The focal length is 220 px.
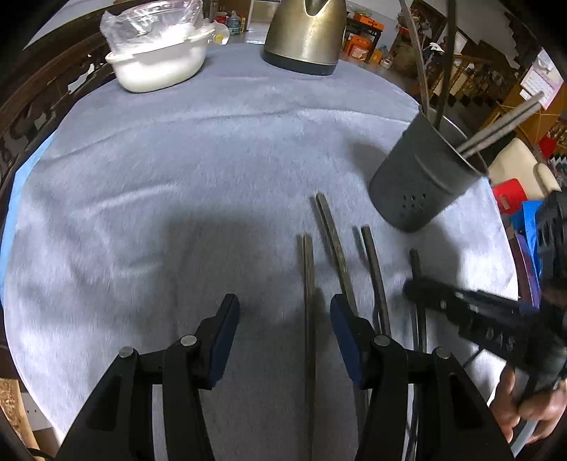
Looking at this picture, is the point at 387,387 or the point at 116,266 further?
the point at 116,266

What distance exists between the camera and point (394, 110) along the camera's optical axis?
32.3 centimetres

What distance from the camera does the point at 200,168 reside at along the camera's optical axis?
17.4 centimetres

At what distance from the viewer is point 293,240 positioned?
6.35 inches

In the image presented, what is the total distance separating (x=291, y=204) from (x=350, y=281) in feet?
0.250

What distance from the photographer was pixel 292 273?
150 mm

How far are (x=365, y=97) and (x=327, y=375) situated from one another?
421 millimetres

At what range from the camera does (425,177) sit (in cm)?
13.0

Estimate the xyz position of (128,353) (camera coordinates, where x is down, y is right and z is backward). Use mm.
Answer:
(43, -60, -62)

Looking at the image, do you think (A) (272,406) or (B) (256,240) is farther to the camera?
(B) (256,240)

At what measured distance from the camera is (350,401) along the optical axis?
11.9 cm

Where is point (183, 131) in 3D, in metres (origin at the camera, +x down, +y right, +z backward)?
(-0.119, -0.105, -0.192)

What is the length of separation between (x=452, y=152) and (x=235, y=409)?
21.7 cm

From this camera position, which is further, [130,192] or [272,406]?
[130,192]

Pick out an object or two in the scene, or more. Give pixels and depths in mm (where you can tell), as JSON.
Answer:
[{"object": "cup", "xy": [416, 177], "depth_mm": 137}, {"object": "grey cloth", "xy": [177, 159], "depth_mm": 174}, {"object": "white bowl", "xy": [159, 60]}]

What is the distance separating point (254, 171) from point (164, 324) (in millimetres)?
142

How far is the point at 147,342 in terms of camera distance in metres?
0.111

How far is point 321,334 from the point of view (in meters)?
0.136
